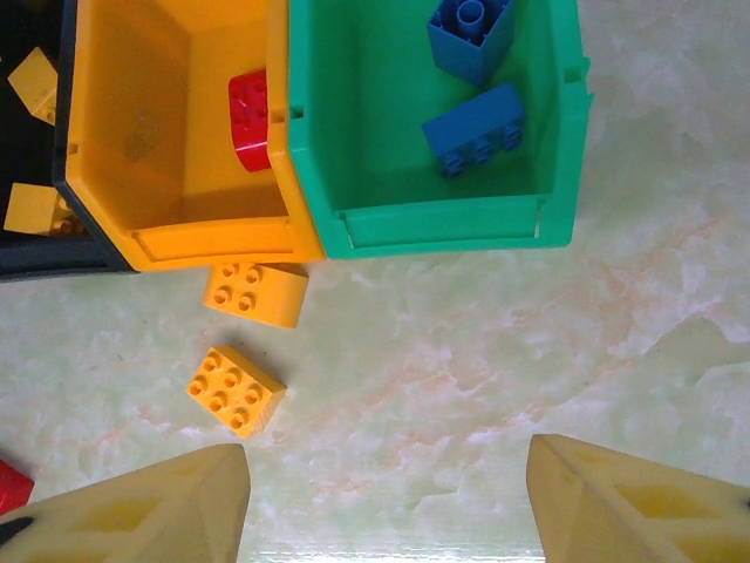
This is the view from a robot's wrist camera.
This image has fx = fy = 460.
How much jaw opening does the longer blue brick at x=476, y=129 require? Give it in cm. Approximately 2.8cm
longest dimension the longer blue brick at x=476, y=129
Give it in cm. Approximately 4.7cm
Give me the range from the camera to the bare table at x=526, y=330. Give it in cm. Approximately 24.1cm
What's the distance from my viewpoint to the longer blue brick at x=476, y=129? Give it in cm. Approximately 22.3cm
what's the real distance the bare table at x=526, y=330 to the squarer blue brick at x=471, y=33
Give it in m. Approximately 0.153m
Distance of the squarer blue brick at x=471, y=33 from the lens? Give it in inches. Approximately 8.8in
